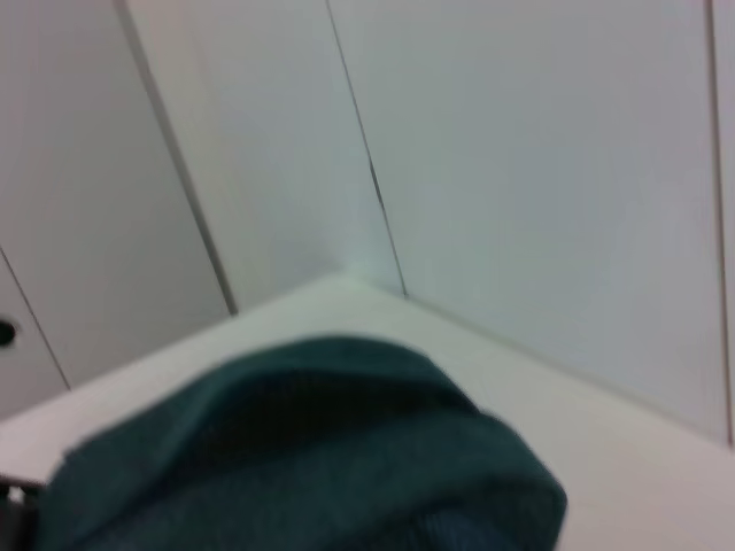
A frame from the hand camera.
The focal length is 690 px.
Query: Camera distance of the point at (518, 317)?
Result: 57.8 cm.
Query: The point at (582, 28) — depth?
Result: 38.7 cm.
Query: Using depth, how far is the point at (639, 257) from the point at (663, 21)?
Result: 14.6 cm.
